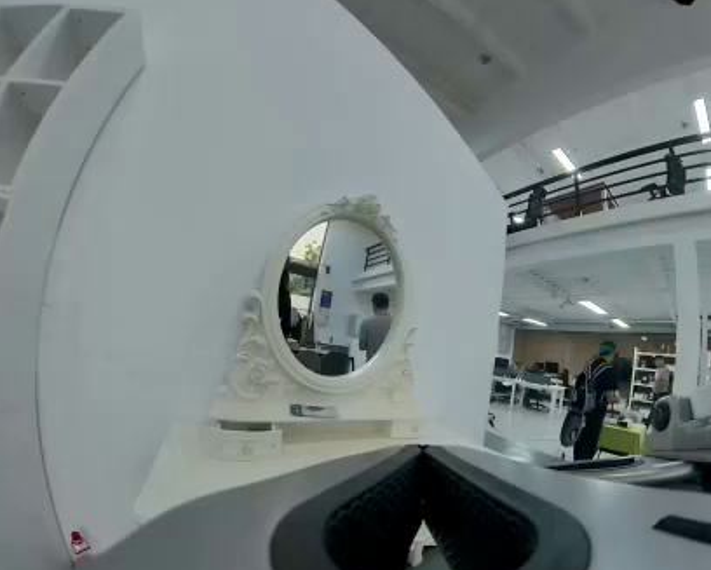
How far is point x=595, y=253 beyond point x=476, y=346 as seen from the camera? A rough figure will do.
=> 42 inches
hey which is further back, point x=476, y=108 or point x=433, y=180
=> point x=476, y=108
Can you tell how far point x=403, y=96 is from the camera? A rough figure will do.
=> 44 inches
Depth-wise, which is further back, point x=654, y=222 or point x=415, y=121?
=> point x=654, y=222
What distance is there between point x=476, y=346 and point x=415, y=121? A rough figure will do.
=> 44 inches
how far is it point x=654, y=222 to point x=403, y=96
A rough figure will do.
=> 112 inches
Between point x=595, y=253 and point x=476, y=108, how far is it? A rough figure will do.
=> 113 inches
